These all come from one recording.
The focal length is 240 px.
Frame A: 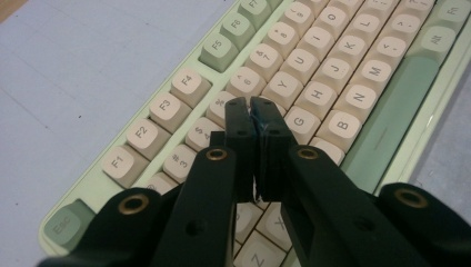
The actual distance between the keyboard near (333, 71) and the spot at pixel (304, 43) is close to 0.025 m.
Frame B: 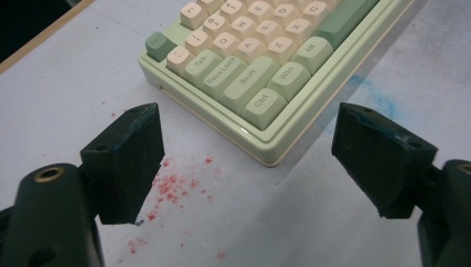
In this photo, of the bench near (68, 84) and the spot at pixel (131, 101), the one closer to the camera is the spot at pixel (131, 101).
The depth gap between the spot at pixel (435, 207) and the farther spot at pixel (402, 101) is 0.076 m.
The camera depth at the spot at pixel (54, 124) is 0.231 m.
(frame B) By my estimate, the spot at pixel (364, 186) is 0.088 m from the camera.
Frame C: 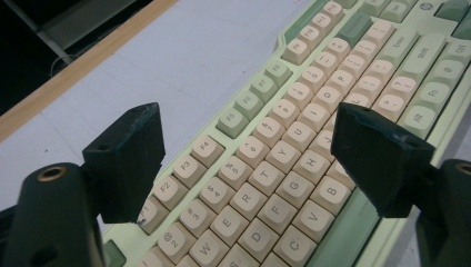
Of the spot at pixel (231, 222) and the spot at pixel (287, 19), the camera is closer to the spot at pixel (231, 222).
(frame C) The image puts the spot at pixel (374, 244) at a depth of 0.128 m.
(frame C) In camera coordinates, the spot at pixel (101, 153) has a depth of 0.069 m.
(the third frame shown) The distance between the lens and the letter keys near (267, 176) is 0.153 m.
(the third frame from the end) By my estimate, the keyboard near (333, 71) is 0.133 m from the camera.
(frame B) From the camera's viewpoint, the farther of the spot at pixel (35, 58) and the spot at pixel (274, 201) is the spot at pixel (35, 58).
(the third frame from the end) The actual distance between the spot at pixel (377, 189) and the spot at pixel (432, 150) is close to 0.054 m.
